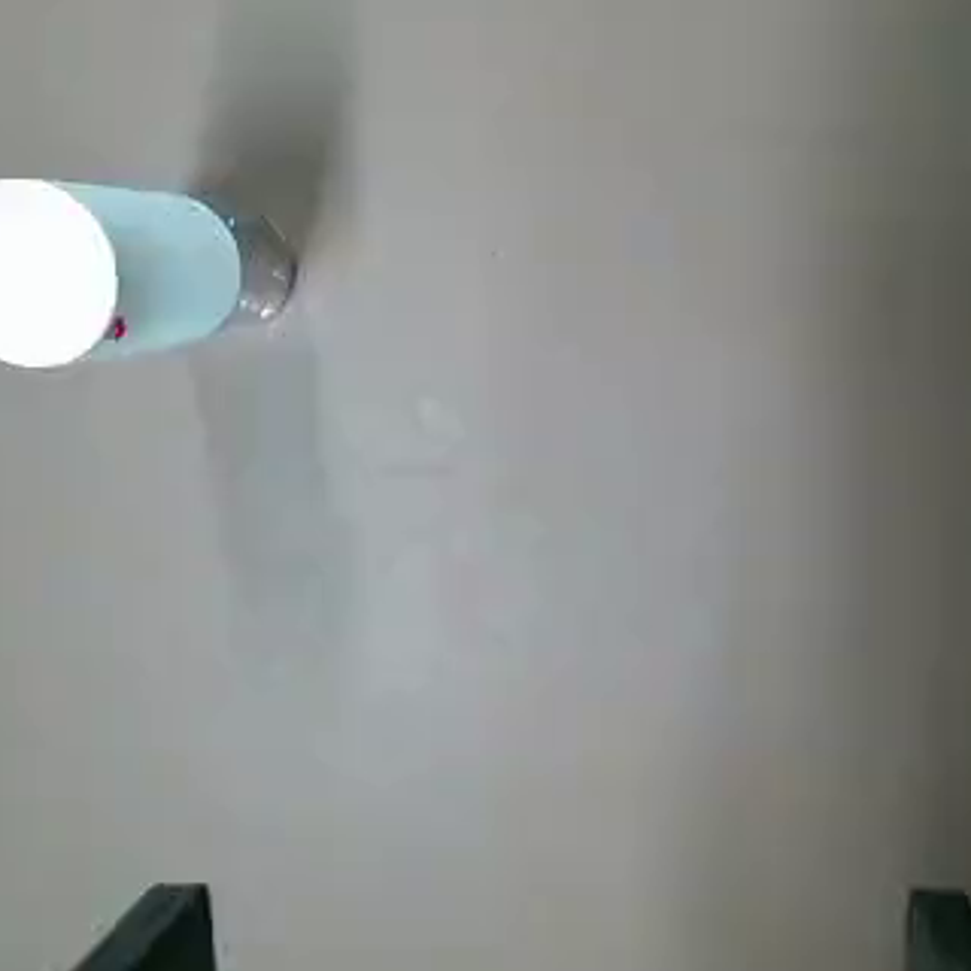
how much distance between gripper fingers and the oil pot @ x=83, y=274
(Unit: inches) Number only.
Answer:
11.9
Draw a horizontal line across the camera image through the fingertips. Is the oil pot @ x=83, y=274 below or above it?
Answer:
above
